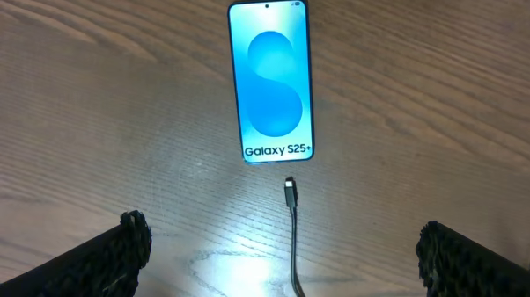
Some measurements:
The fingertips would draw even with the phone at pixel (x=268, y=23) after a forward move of 0.215 m.
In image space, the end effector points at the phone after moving up.
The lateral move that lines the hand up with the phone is 0.014 m to the left.
